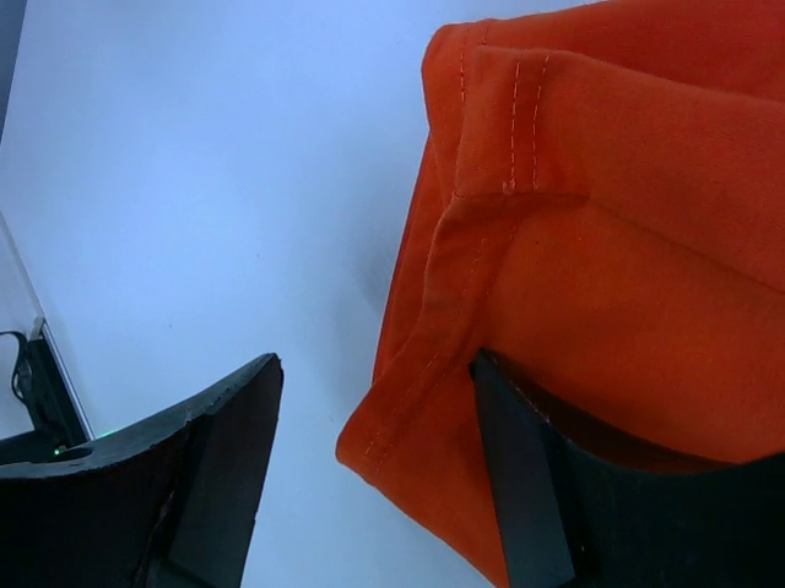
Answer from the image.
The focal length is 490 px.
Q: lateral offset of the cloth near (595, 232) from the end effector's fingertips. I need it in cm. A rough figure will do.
right: 5
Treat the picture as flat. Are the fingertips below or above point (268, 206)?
below
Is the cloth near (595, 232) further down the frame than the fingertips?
no
